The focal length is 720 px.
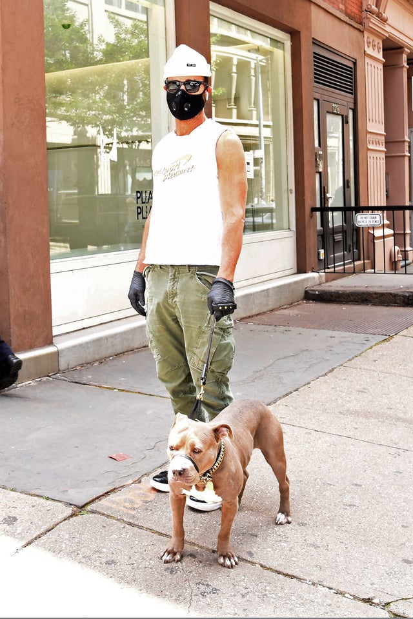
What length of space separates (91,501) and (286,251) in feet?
24.0

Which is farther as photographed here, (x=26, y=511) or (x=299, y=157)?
(x=299, y=157)

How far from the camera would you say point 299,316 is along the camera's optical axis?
9039mm

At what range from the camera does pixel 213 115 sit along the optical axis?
30.0ft

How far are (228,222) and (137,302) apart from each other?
29.8 inches

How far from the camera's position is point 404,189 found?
1452 centimetres

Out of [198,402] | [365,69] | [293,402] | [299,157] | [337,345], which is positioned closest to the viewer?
[198,402]

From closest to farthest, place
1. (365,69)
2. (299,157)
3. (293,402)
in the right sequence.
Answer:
(293,402)
(299,157)
(365,69)

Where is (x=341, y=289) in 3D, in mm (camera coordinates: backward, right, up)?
(-10203, 1920, 279)

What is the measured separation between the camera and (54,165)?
6754 mm

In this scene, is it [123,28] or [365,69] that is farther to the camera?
[365,69]

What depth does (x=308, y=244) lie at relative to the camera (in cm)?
1069

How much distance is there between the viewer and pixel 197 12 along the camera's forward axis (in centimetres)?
808

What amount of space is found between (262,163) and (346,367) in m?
4.58

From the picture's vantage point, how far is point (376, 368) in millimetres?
6445

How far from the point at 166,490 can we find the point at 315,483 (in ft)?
2.68

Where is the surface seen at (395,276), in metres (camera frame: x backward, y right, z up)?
(-11.48, 3.01, 0.52)

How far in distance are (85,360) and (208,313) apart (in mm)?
3218

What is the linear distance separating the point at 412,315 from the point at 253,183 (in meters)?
2.83

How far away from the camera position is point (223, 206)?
3.36 meters

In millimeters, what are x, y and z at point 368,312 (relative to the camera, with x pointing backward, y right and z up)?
(-9336, 2109, -38)

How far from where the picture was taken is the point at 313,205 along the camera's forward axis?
10836 mm

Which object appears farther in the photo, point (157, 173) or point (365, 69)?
point (365, 69)
